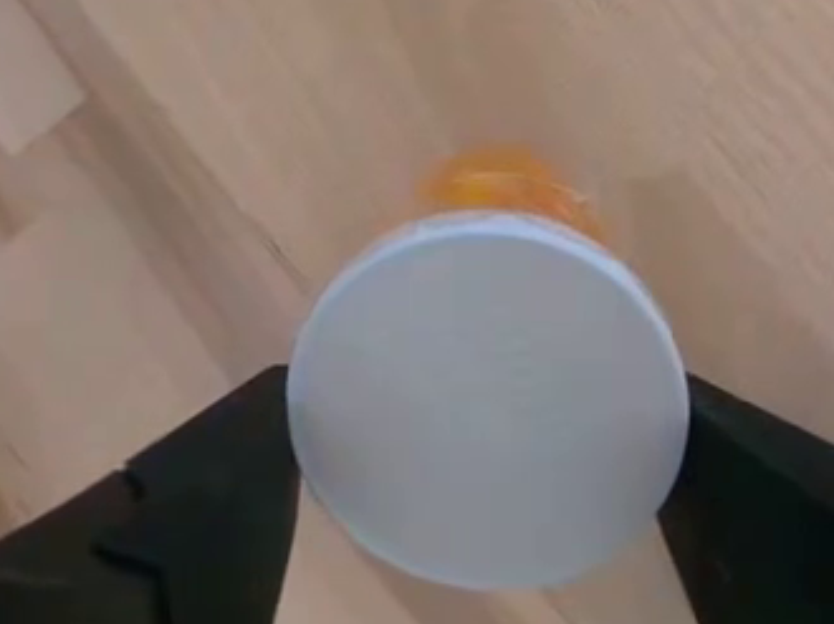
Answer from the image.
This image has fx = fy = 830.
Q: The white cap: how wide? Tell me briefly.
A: About 1.7 inches, judging by the image.
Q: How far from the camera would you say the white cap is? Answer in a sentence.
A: The depth is 3.5 inches.
